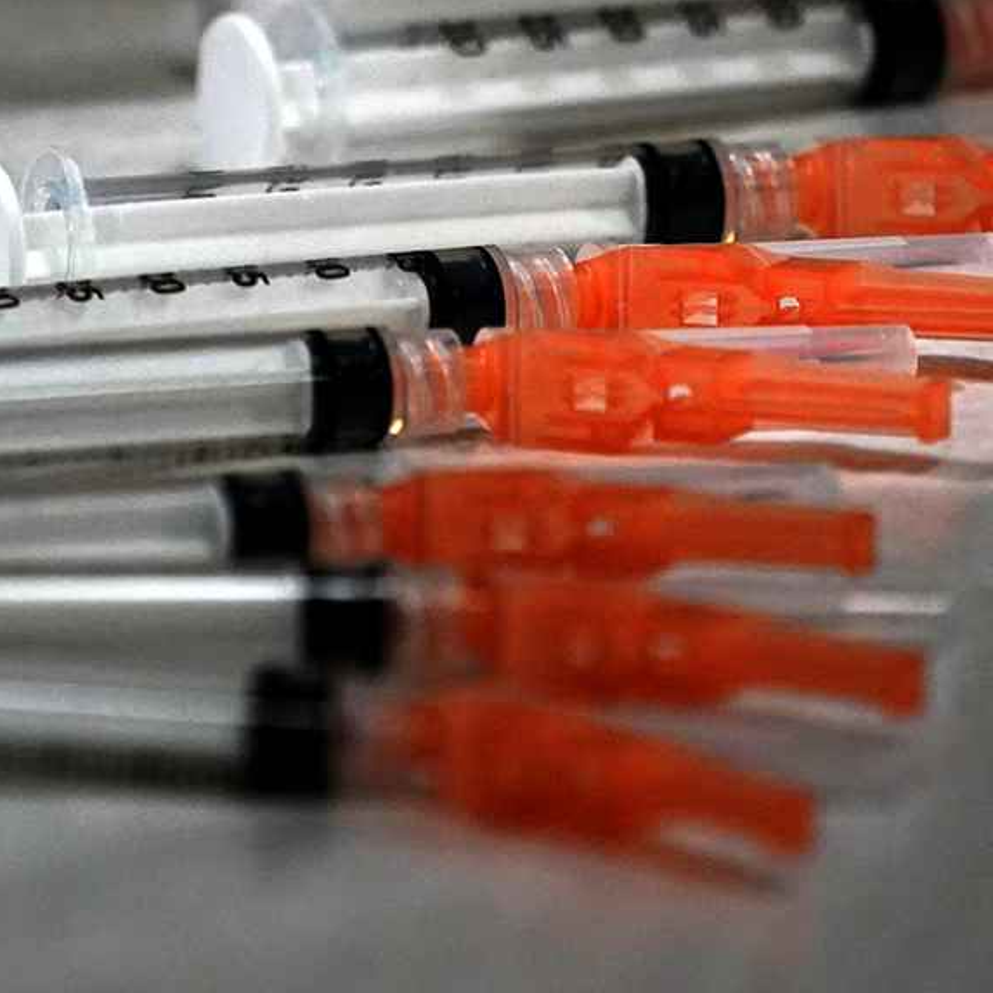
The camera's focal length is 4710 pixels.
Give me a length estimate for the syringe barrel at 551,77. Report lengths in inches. 2.9 in
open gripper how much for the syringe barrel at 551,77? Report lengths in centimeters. 1.1 cm
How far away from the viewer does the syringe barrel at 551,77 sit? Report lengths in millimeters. 456 mm
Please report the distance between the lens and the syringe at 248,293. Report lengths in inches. 15.6 in
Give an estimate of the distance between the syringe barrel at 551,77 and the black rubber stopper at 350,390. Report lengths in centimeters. 8.8 cm
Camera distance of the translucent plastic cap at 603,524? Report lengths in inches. 13.8 in
